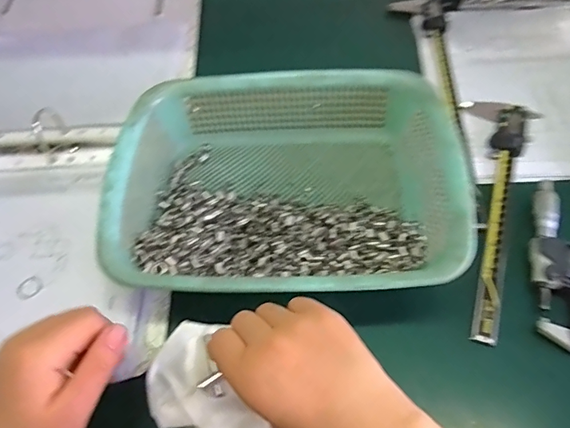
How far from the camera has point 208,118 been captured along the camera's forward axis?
1.514ft

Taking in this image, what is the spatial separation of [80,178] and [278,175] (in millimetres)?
207

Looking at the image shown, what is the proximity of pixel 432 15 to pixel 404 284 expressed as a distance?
430mm

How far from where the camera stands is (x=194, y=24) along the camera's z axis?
2.039 feet

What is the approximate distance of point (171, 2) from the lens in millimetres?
645

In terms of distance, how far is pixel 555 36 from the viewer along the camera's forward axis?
536 mm

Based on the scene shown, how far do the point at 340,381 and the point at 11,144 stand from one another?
0.45m

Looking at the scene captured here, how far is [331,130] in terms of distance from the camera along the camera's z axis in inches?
18.47

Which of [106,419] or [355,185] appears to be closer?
[106,419]

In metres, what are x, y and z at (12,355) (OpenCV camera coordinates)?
(-0.165, 0.085, 0.269)

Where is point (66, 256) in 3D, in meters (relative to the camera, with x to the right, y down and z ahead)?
(-0.202, 0.038, 0.407)

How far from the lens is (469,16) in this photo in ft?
1.90

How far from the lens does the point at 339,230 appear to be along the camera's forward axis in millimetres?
396

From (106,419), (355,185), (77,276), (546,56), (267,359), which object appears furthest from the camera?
(546,56)

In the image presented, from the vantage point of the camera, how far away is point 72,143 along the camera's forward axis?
0.49 m

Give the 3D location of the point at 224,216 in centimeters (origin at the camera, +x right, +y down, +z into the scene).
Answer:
(-5.8, 0.2, 41.4)

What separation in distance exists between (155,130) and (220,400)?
0.27m

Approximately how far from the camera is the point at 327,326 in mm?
262

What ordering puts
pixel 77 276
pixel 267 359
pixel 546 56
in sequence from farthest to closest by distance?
pixel 546 56, pixel 77 276, pixel 267 359

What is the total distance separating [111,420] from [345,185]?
292mm

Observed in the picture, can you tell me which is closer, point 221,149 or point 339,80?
point 339,80

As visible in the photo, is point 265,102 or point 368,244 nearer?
point 368,244

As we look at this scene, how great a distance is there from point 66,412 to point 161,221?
186mm
